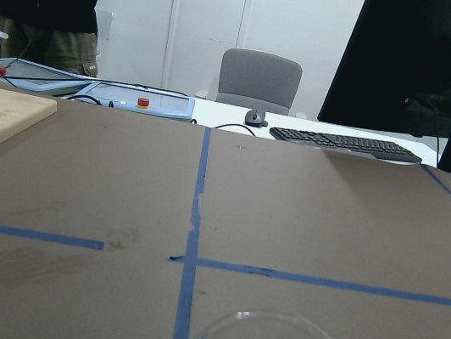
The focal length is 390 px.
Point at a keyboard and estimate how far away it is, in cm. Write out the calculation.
Pixel: (343, 144)
Edges: (271, 134), (414, 154)
Size in the image = sqrt((414 - 271)^2 + (154 - 134)^2) = 144 px
Actual size: about 43.6 cm
Depth = focal length * actual size / size in the image = 390 * 43.6 / 144 = 118.1 cm
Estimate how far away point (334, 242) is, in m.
0.41
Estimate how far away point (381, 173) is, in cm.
64.9
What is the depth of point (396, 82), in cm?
74.8
